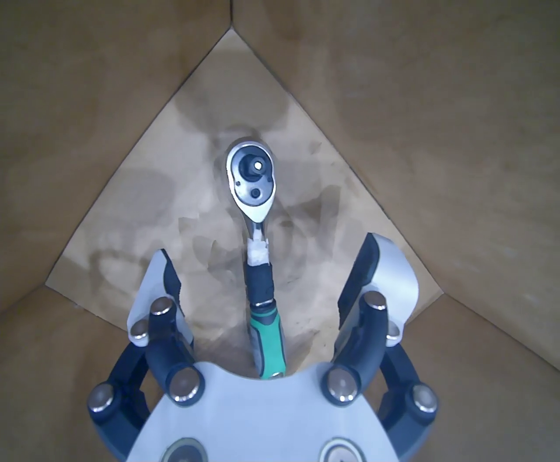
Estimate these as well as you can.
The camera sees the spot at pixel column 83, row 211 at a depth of 14 centimeters.
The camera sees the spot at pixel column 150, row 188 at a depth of 15 centimeters.
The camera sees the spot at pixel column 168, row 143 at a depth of 15 centimeters.
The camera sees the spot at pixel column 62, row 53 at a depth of 6 centimeters.
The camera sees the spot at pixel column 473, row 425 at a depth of 13 centimeters.
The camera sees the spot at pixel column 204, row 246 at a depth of 17 centimeters.
